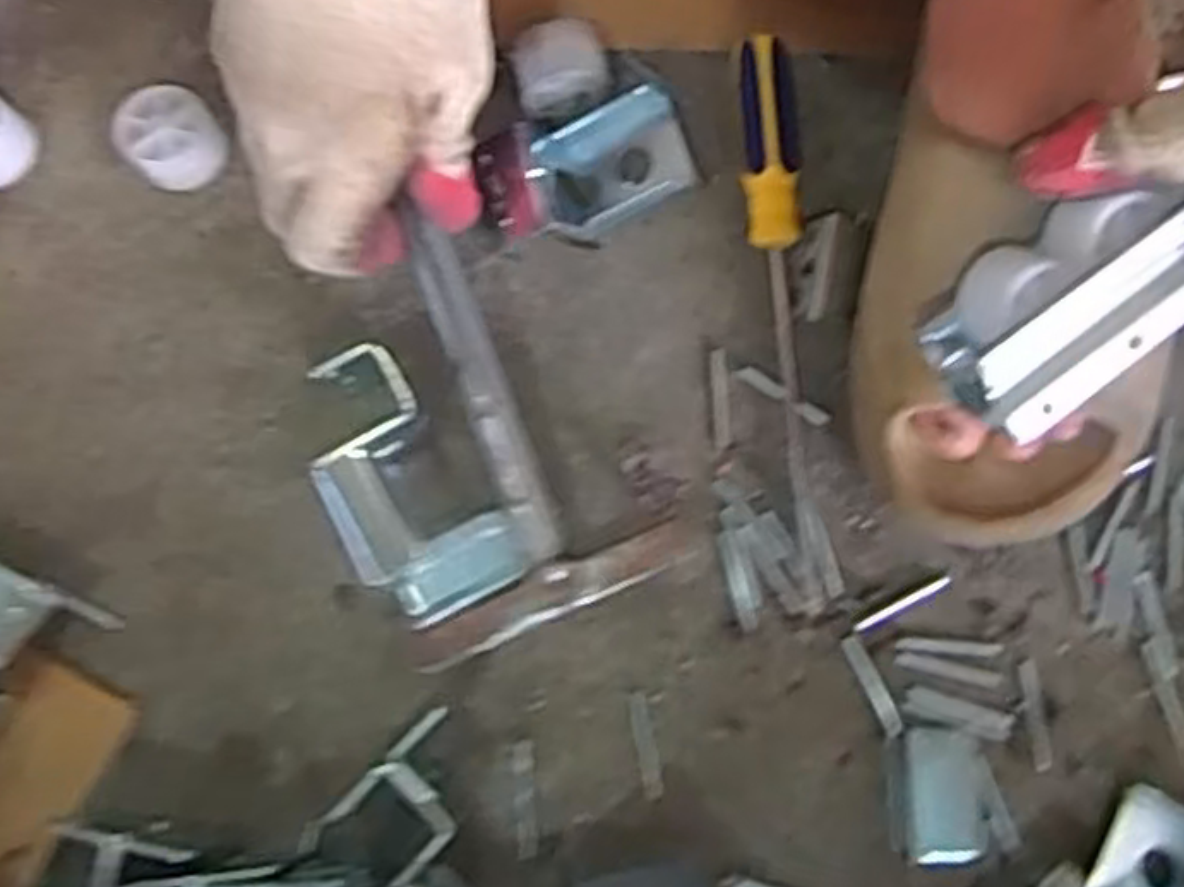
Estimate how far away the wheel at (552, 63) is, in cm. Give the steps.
Opposite edges: (513, 79), (607, 55)
Actual span across the view: about 3.9 cm
Apparent span = sqrt((607 - 513)^2 + (79 - 55)^2) = 97 px
Focal length: about 1210 px
Depth = focal length * actual span / apparent span = 1210 * 3.9 / 97 = 48.6 cm
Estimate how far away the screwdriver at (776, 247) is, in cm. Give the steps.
Opposite edges: (759, 36), (796, 519)
Actual span across the view: about 18.8 cm
Apparent span = sqrt((796 - 759)^2 + (519 - 36)^2) = 484 px
Depth = focal length * actual span / apparent span = 1210 * 18.8 / 484 = 47.0 cm
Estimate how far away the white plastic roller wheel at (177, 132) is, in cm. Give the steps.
Opposite edges: (111, 139), (228, 140)
Actual span across the view: about 4.7 cm
Apparent span = sqrt((228 - 111)^2 + (140 - 139)^2) = 117 px
Depth = focal length * actual span / apparent span = 1210 * 4.7 / 117 = 48.6 cm
